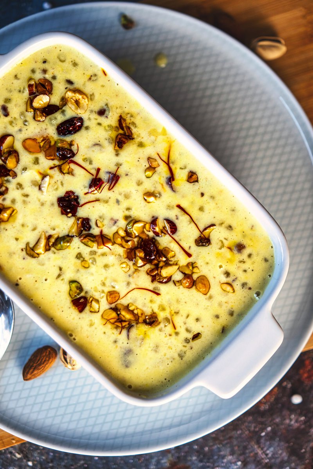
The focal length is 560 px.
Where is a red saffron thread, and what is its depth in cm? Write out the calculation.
Location: (141, 289)
Edge pixels: (119, 298), (160, 293)
Size in the image = sqrt((160 - 119)**2 + (298 - 293)**2) = 41 px
Actual size ~ 2.1 cm
Depth = focal length * actual size / size in the image = 560 * 2.1 / 41 = 28.7 cm
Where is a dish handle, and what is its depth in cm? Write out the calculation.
Location: (243, 357)
Edge pixels: (210, 389), (277, 321)
Size in the image = sqrt((277 - 210)**2 + (389 - 321)**2) = 95 px
Actual size ~ 4.6 cm
Depth = focal length * actual size / size in the image = 560 * 4.6 / 95 = 27.1 cm
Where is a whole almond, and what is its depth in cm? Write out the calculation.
Location: (39, 362)
Edge pixels: (23, 379), (53, 348)
Size in the image = sqrt((53 - 23)**2 + (379 - 348)**2) = 43 px
Actual size ~ 2.3 cm
Depth = focal length * actual size / size in the image = 560 * 2.3 / 43 = 30.0 cm
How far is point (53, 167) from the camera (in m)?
0.28
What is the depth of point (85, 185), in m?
0.28
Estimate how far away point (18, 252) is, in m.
0.28
